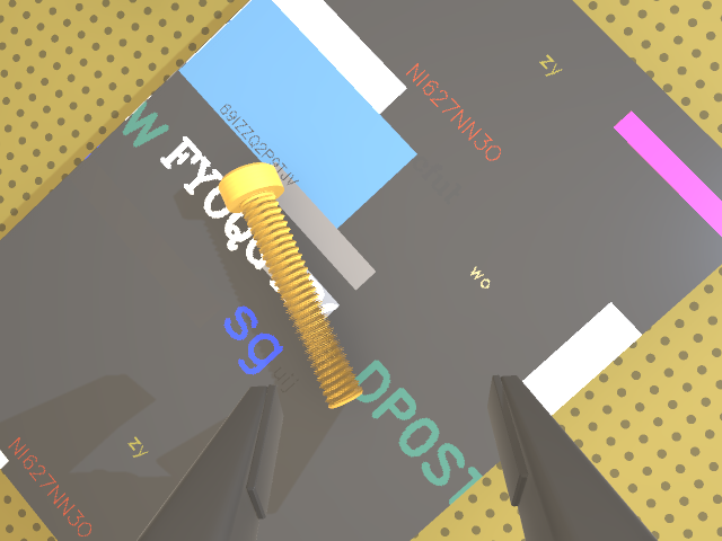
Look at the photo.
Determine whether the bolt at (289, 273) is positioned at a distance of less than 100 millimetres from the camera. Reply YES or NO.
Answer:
NO.
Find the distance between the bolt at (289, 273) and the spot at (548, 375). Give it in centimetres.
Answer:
8.7 centimetres.
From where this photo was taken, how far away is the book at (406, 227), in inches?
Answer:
6.0 inches.
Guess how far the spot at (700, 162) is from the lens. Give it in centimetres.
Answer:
13.8 centimetres.
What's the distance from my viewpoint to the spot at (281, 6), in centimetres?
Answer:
16.0 centimetres.
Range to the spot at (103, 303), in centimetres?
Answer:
16.6 centimetres.
